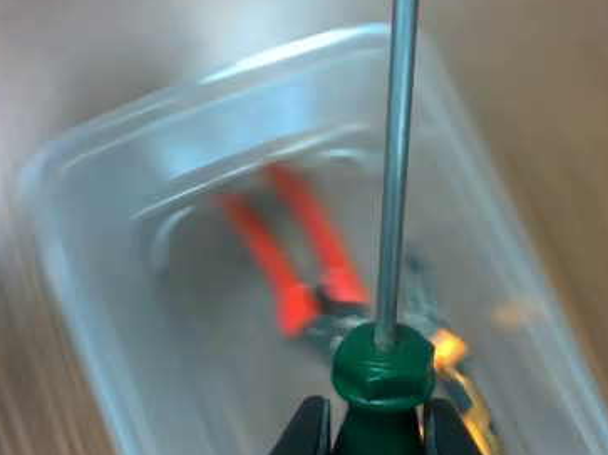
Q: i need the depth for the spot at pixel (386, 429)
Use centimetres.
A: It's 8.1 centimetres away.
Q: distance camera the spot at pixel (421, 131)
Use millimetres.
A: 359 millimetres or so.
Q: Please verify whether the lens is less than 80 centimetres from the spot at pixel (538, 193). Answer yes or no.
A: Yes
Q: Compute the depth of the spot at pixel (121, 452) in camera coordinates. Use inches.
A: I'd estimate 12.6 inches.
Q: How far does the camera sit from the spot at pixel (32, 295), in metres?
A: It's about 0.339 metres away.
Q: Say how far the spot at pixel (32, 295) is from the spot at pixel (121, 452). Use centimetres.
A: About 10.5 centimetres.
